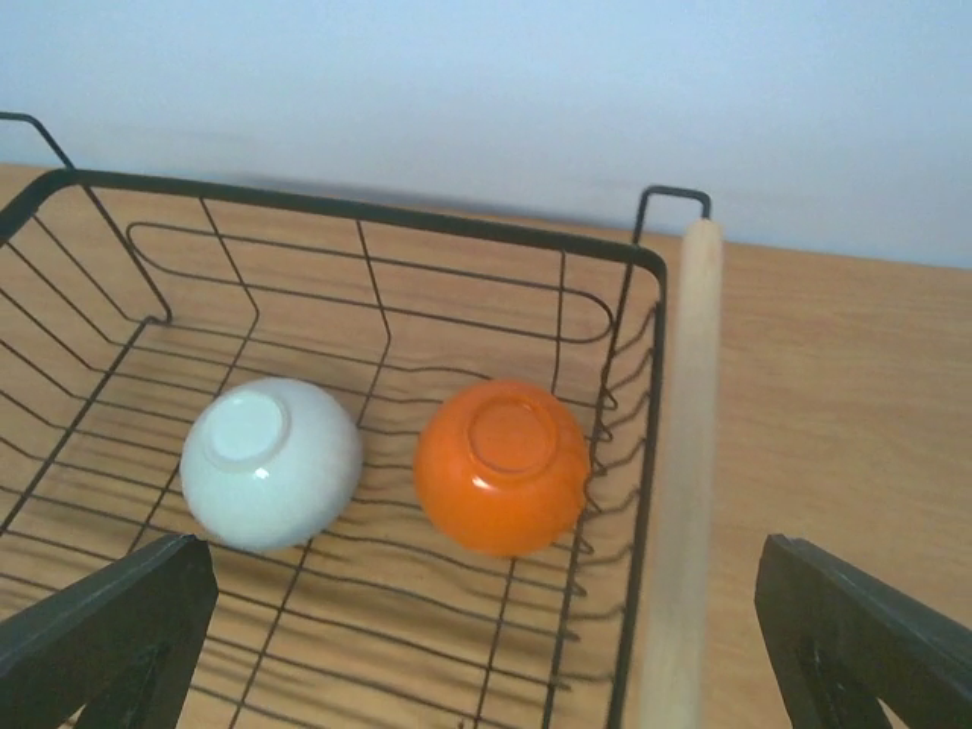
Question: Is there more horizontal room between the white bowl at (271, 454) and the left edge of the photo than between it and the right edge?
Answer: no

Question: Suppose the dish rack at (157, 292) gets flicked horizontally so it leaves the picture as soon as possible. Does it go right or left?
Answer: left

